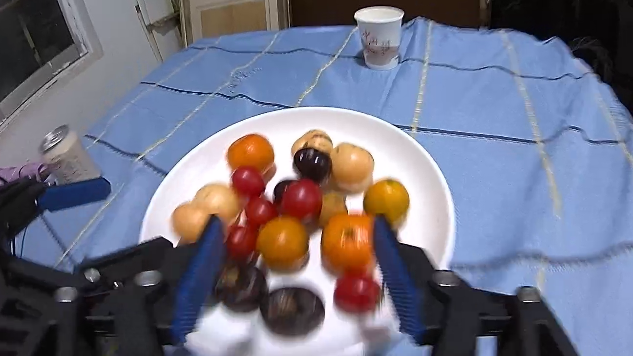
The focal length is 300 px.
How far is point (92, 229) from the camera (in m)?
0.284
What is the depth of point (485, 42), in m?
0.454
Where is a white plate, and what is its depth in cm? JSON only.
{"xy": [230, 338], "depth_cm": 17.2}
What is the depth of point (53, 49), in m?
0.984
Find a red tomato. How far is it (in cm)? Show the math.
Position in the image: (301, 201)
Endpoints: (297, 218), (307, 178)
Apparent span = √((307 − 297)² + (218 − 178)²) = 41 px
True span ≈ 3.1 cm
Distance from the camera = focal length × true span / apparent span = 300 × 3.1 / 41 = 22.7 cm
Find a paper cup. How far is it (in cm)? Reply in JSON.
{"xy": [380, 23], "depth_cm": 38.5}
